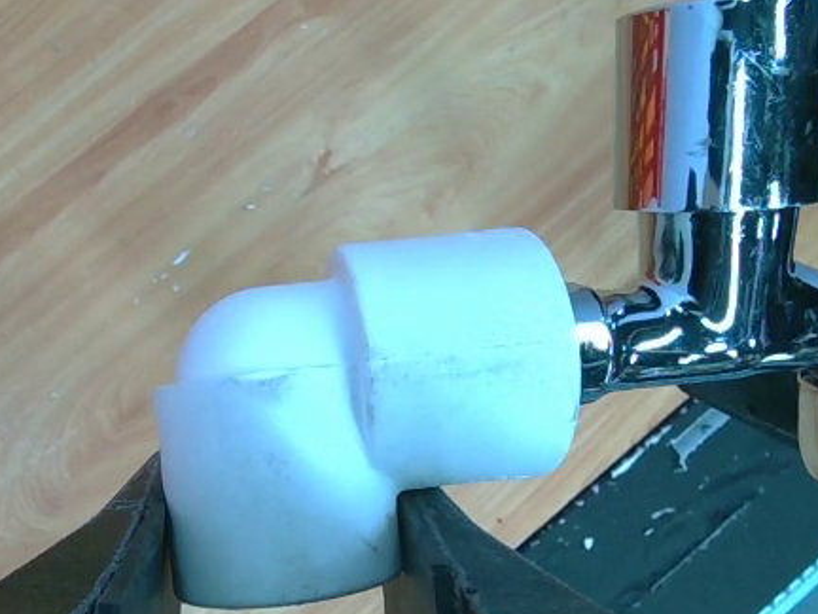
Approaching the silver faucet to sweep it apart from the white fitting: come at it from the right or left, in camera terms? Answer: left
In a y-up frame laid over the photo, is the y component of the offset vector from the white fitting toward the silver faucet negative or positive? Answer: positive
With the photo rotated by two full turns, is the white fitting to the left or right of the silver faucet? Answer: left
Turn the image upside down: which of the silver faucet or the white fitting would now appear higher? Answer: the white fitting
